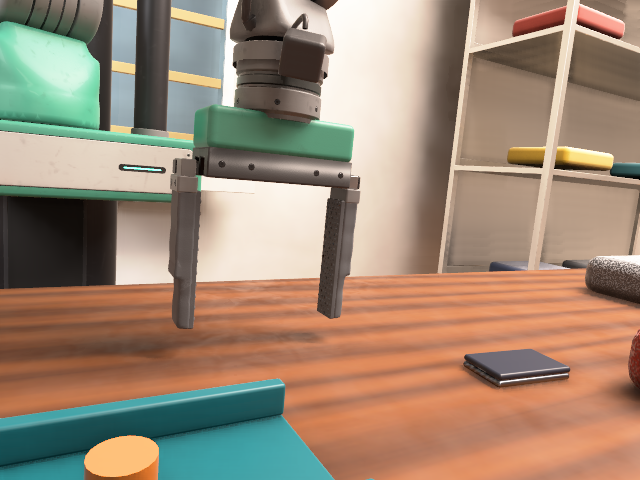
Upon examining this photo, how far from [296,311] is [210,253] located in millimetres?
1000

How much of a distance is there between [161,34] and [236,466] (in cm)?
72.6

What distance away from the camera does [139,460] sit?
0.528 ft

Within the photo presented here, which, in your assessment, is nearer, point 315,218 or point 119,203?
point 119,203

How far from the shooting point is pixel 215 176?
0.311m

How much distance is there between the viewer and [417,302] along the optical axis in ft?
1.789

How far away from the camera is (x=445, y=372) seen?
349 mm

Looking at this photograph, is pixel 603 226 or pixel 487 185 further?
pixel 603 226

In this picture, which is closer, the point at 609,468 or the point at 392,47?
the point at 609,468

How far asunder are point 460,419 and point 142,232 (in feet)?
3.927

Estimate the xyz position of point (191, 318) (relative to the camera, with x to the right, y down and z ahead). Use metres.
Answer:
(-0.091, 0.055, 0.331)

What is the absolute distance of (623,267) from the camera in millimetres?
641

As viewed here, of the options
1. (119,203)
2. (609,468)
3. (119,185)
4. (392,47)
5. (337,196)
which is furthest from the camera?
(392,47)

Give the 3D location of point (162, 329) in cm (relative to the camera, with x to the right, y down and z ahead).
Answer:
(-13.1, 7.4, 38.8)

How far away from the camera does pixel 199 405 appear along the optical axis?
21.4cm

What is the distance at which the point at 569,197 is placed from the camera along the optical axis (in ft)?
5.843

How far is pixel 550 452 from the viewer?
0.254 metres

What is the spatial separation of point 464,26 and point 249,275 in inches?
47.40

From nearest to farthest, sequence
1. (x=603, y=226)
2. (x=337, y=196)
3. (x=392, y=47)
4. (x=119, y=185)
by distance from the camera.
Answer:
(x=337, y=196) → (x=119, y=185) → (x=392, y=47) → (x=603, y=226)

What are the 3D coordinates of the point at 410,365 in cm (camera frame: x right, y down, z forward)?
(6.9, 9.6, 35.7)

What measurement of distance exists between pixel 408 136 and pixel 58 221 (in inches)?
48.57

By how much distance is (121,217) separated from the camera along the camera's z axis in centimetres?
128.6

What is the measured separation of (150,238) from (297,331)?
1032 mm
